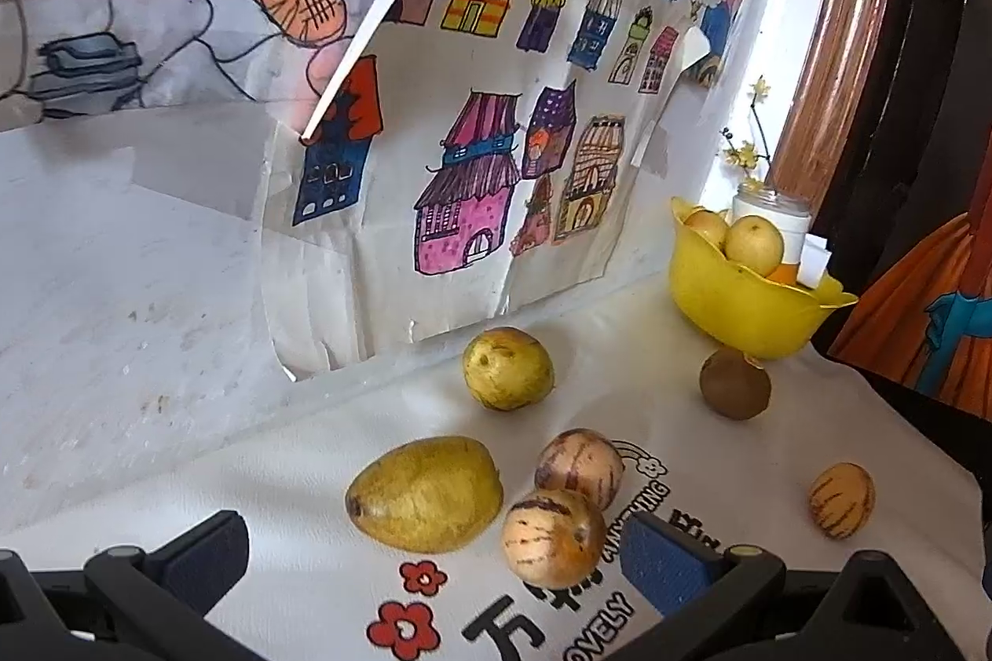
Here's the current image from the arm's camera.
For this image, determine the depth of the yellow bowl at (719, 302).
Estimated at 498 mm.
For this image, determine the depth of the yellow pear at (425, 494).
Estimated at 243 mm.
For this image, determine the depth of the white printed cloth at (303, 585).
Estimated at 241 mm.
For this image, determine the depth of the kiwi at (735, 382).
Estimated at 413 mm.
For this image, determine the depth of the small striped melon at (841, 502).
Estimated at 322 mm.
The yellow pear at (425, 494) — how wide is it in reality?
Probably around 69 mm.
